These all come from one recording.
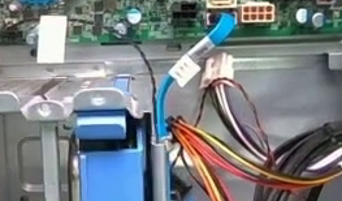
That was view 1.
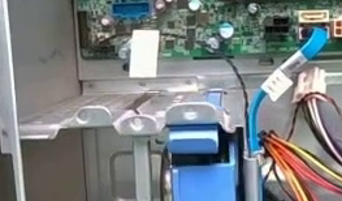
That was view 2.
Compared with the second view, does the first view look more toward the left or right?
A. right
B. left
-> A
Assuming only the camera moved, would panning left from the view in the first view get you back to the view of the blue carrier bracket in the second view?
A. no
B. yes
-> B
